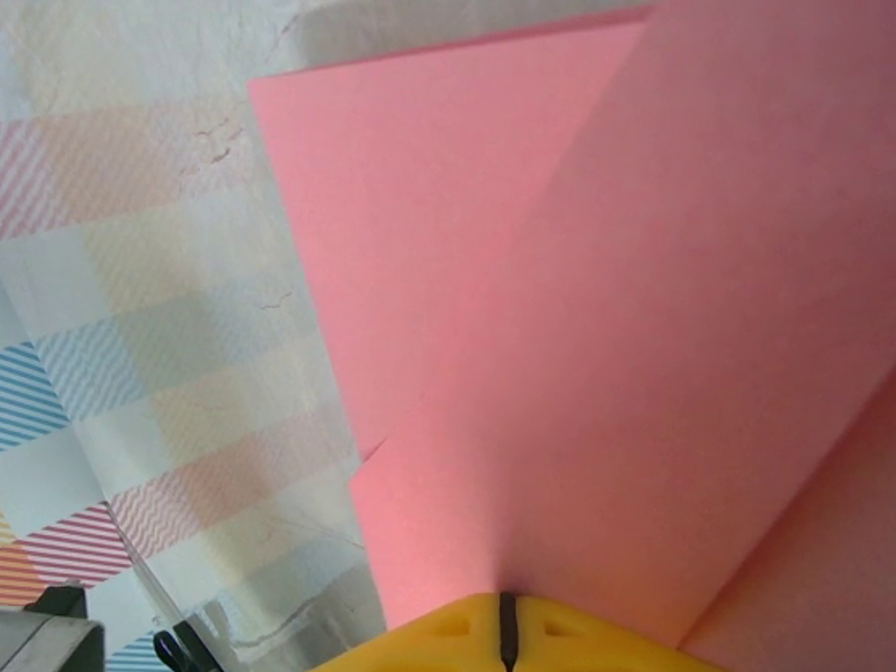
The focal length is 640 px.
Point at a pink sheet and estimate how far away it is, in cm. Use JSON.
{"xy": [777, 192], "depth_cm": 4.4}
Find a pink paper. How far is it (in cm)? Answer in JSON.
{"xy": [411, 160], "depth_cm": 7.0}
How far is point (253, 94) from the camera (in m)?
0.090
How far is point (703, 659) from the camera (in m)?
0.069
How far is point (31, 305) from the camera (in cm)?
41.8
